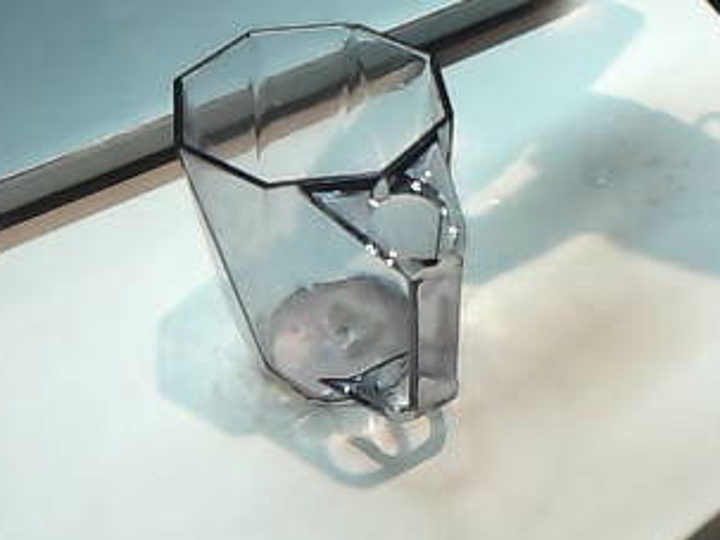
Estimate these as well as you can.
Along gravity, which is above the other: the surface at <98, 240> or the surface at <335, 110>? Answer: The one that's higher is the surface at <335, 110>.
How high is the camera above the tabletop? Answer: The lens's height over the tabletop is 28.5 centimetres.
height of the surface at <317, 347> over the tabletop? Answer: Relative to the tabletop, the height of the surface at <317, 347> is 3.5 centimetres.
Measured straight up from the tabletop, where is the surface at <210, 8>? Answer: The surface at <210, 8> is 2.2 centimetres above the tabletop.
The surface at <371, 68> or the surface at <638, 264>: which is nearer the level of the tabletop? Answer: The one that's lower is the surface at <638, 264>.
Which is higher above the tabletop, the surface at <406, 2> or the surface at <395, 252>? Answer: The one that's higher is the surface at <395, 252>.
